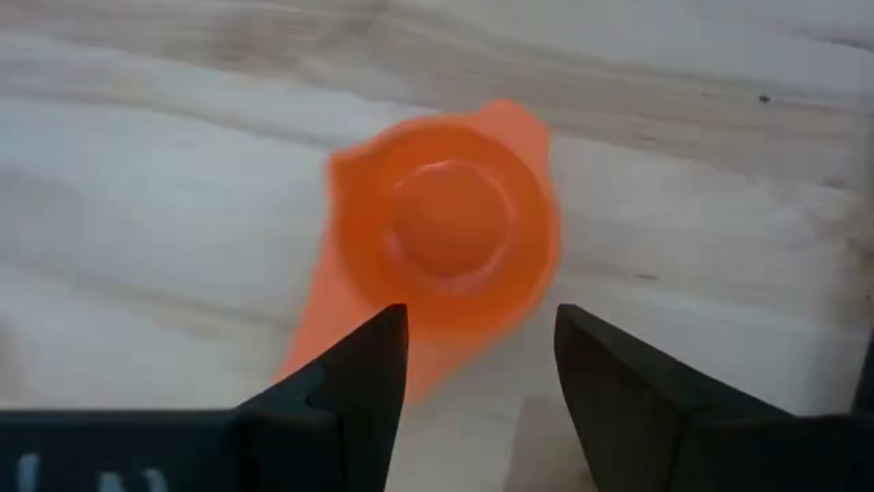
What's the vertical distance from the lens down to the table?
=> 14.6 centimetres.
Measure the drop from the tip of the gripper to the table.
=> 3.8 centimetres.
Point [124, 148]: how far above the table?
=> 0.0 centimetres.
